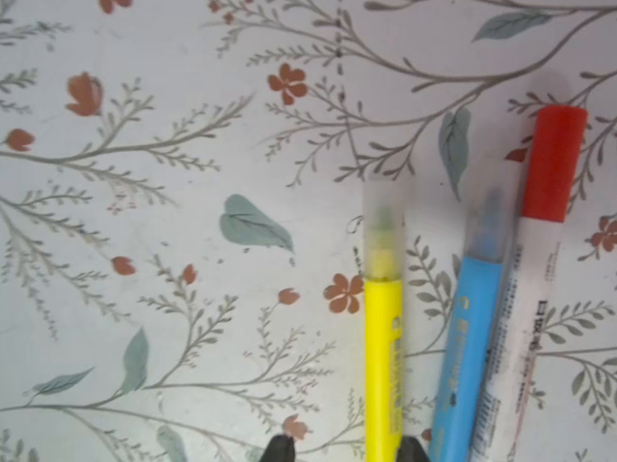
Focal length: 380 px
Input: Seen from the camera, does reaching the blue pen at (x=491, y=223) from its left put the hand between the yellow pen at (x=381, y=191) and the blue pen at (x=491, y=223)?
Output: Yes
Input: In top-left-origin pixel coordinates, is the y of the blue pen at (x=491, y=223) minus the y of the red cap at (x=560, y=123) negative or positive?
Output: Positive
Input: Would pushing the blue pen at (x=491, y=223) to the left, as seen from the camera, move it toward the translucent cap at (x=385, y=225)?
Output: Yes
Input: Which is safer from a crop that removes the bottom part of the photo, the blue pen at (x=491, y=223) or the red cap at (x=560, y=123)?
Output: The red cap
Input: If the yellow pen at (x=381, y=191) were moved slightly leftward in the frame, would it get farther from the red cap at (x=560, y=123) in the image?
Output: Yes
